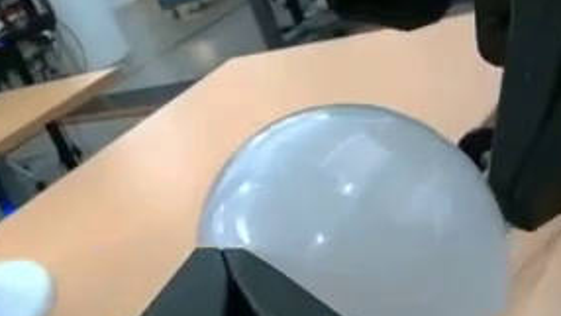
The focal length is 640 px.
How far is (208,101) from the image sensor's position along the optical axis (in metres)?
1.23

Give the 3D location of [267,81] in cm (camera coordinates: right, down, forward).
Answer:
(-3.0, -14.3, 121.0)

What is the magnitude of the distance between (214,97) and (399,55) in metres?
0.36

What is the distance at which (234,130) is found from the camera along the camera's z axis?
1.03 m

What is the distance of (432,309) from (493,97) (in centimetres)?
74.2

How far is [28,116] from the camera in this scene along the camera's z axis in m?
1.58

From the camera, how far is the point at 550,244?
54.7cm

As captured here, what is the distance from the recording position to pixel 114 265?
752 mm

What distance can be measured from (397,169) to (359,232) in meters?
0.01

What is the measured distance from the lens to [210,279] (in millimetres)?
90

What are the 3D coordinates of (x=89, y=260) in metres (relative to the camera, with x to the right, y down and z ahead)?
(-0.248, 0.132, 0.792)

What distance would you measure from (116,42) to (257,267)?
516.2 centimetres

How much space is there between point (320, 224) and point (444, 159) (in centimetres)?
2.9

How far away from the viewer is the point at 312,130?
129 mm

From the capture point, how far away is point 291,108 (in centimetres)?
103.3

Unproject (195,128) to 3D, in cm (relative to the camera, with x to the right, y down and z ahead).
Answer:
(-15.4, -5.2, 111.3)

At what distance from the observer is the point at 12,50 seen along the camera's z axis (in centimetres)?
247.9

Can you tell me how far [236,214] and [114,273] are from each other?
657mm
